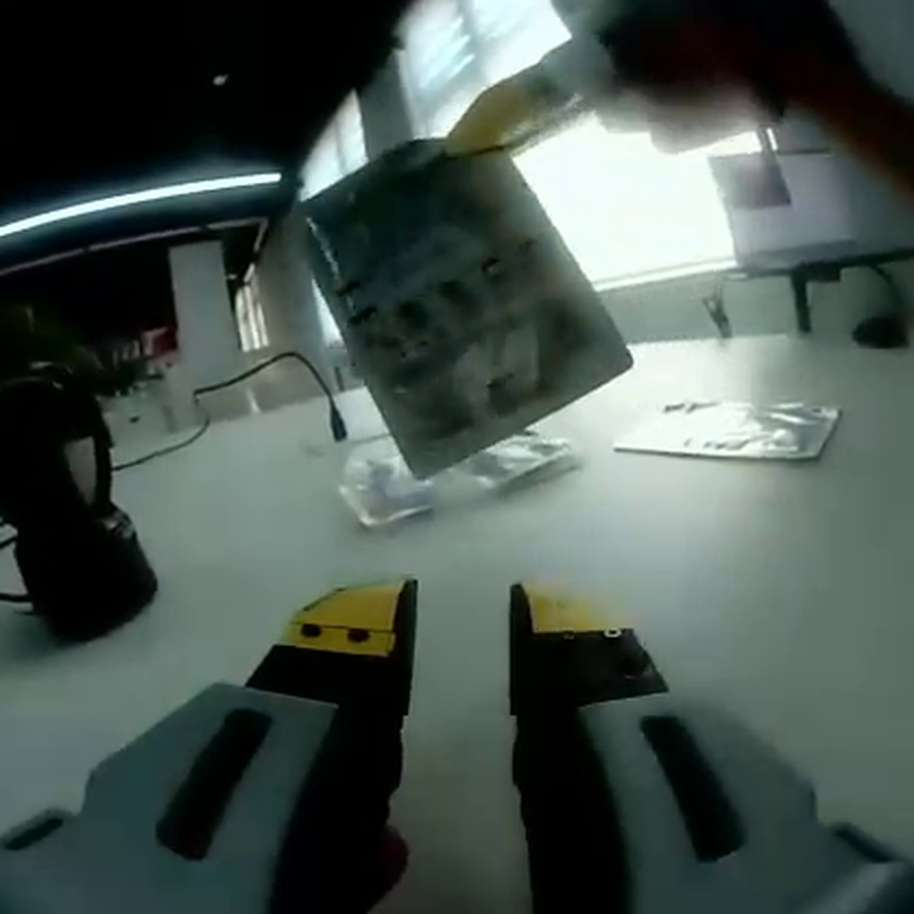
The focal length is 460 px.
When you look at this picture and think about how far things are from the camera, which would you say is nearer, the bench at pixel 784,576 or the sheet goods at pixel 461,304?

bench

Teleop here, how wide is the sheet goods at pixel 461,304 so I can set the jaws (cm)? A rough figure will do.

12

